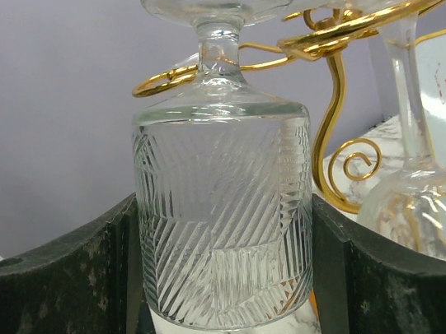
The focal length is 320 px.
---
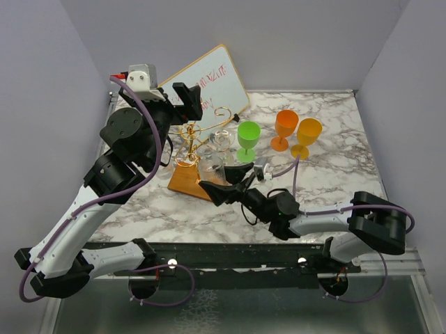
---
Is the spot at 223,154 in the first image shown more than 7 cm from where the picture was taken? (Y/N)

Y

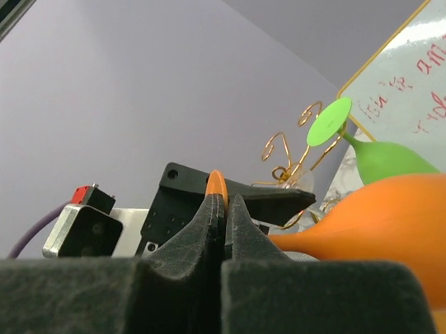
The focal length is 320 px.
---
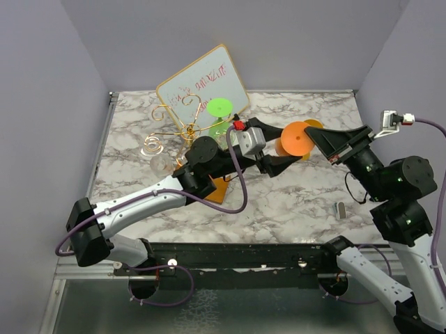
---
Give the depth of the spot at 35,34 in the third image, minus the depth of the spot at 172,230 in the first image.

69.0 cm

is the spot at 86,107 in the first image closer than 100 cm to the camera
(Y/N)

Y

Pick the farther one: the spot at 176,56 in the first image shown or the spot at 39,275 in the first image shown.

The spot at 176,56 in the first image shown

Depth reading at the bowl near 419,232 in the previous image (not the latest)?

12.1 cm

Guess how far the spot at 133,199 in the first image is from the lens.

13.8 cm

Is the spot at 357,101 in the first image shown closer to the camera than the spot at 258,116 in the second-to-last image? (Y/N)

Y

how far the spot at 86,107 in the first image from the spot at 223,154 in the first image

54.1 cm

